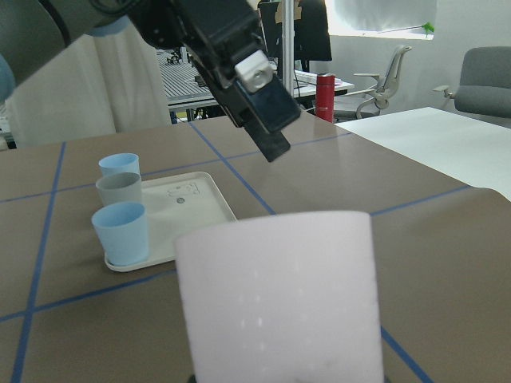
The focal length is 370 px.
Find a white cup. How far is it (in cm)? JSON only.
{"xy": [279, 295], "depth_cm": 11.4}
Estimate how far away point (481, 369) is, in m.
0.38
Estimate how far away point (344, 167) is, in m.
0.86
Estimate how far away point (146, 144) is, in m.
1.09
